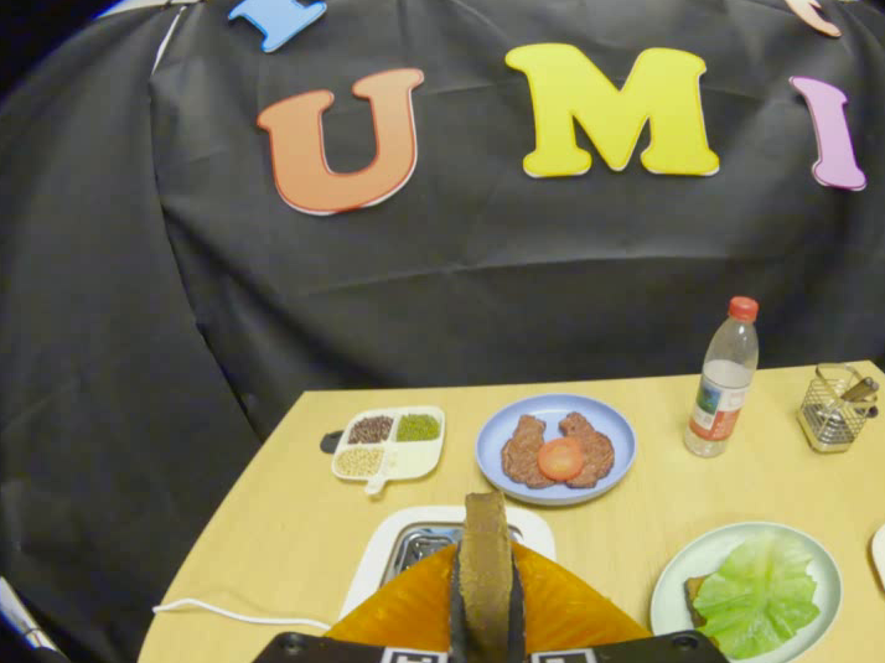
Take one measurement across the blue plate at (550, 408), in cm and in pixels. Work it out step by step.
Physical size ≈ 20.7 cm
Edges: (476, 449), (635, 449)
Size in pixels = 635 − 476 = 159 px
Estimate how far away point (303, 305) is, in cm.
70.8
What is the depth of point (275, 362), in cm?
76.8
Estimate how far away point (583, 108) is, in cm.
52.3
